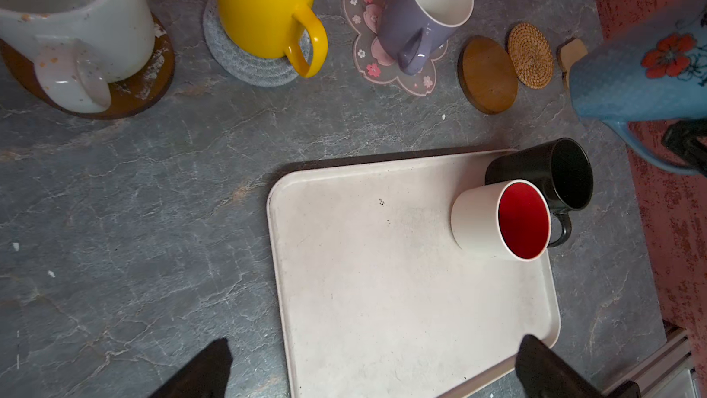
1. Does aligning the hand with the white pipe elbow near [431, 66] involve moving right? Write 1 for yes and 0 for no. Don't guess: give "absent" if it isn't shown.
absent
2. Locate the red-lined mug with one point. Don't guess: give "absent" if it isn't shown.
[479, 219]
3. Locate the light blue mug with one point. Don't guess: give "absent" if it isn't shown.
[662, 64]
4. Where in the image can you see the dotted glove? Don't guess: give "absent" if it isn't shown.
absent
